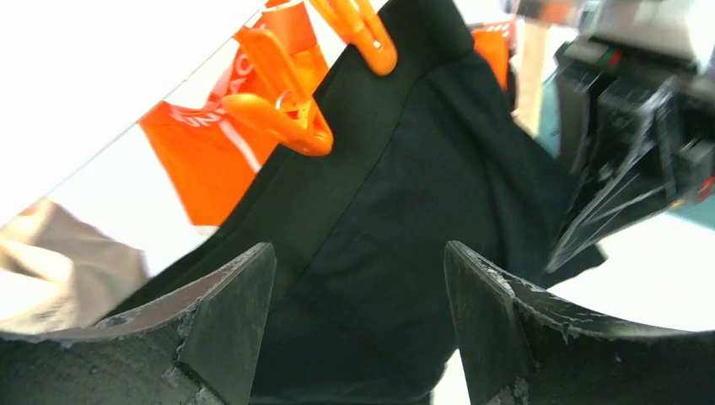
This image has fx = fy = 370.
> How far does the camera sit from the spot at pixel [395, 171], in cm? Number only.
18.1
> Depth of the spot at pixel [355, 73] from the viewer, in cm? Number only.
16.8
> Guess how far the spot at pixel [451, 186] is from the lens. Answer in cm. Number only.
19.0
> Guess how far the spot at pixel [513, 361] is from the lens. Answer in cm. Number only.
8.1
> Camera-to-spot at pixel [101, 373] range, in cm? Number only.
5.2
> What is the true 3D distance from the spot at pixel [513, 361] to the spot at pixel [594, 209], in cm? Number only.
15.9
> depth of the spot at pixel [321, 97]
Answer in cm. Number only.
17.2
